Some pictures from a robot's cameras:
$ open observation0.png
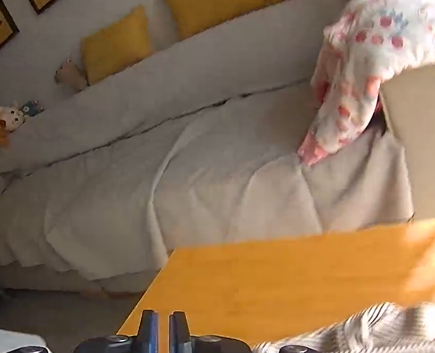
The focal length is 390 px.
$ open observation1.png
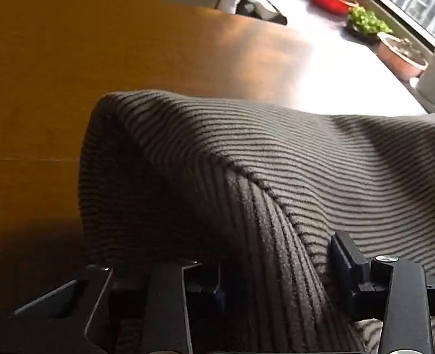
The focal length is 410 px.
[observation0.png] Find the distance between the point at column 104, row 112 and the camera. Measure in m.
1.76
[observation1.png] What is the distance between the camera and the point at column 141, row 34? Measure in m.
0.38
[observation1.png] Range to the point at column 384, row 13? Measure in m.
2.50
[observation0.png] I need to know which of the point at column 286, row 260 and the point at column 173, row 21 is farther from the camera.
point at column 173, row 21
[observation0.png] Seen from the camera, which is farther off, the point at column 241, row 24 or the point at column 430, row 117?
point at column 241, row 24
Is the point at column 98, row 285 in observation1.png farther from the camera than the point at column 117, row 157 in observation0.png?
No.
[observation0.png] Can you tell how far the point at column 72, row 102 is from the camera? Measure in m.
1.85
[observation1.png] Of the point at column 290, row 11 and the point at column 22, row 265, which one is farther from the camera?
point at column 290, row 11
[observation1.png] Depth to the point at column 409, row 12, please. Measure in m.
2.44
